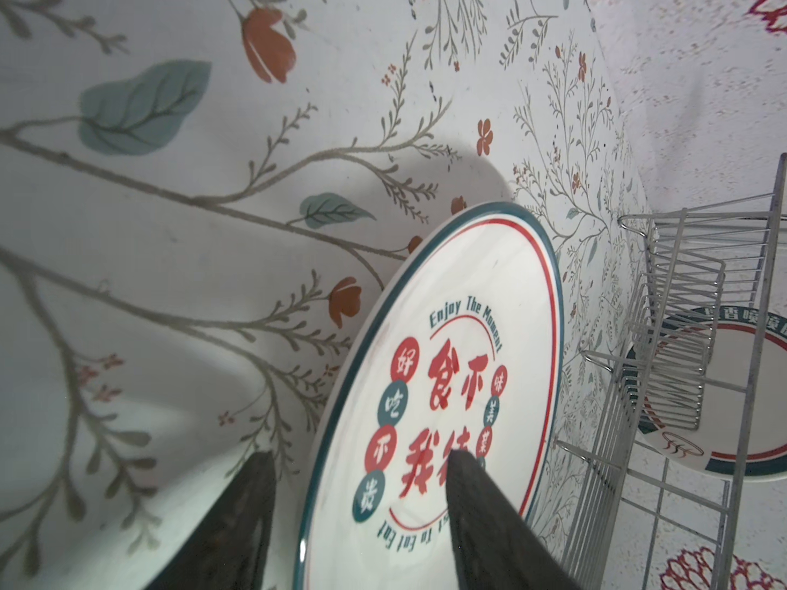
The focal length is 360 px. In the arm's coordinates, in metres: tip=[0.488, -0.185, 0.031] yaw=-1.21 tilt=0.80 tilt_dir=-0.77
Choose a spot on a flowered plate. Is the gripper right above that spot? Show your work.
Flowered plate: at (450, 380)
Going straight down, the gripper lands at: (293, 424)
Gap right in the image ≈ 0.084 m
Gap up in the image ≈ -0.012 m (as if seen from straight overhead; perspective puts the point's pixel above the landing spot)
Image right, in the arm's axes = (cos(yaw), sin(yaw)) = (cos(-1.21), sin(-1.21)) = (0.353, -0.936)
Image up, in the arm's axes = (-sin(yaw), cos(yaw)) = (0.936, 0.353)
Move = gap right × image right + gap up × image up = 0.084 × (0.353, -0.936) + (-0.012) × (0.936, 0.353) = (0.018, -0.083) m
New position = tip + move = (0.488, -0.185) + (0.018, -0.083) = (0.506, -0.268) m
Length of the move = √(0.018² + (-0.083)²) = 0.085 m
Lined up (within 0.02 m)? 0.085 ≥ 0.02, so no
